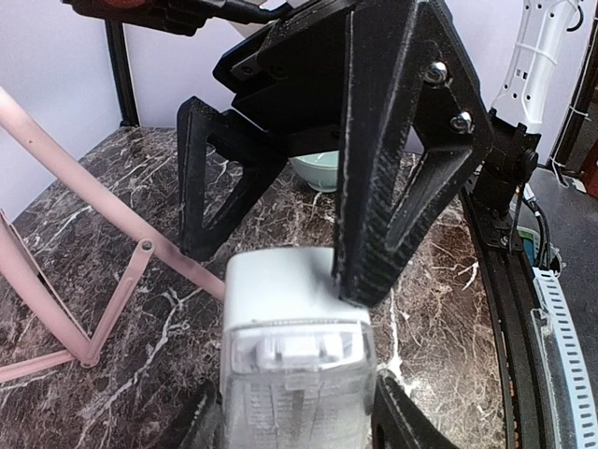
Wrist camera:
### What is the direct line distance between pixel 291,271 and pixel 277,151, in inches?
The 3D distance between pixel 291,271 and pixel 277,151 comes to 4.2 in.

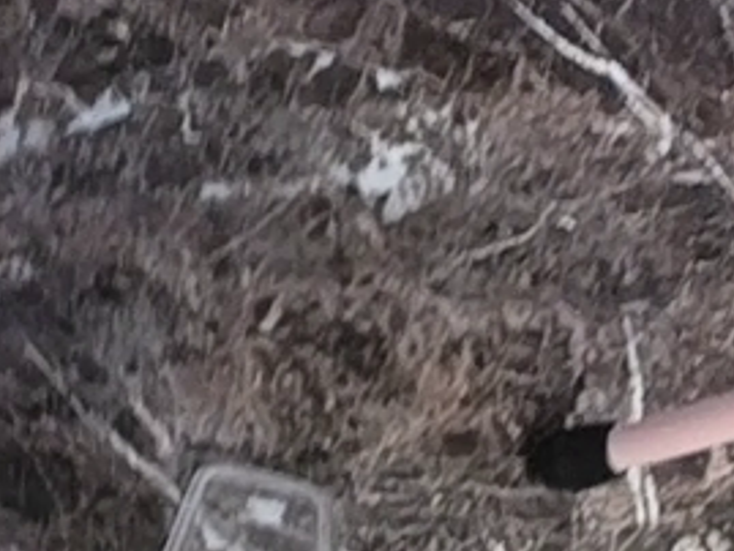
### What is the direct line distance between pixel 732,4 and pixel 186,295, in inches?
The 3D distance between pixel 732,4 and pixel 186,295 comes to 11.1 in.

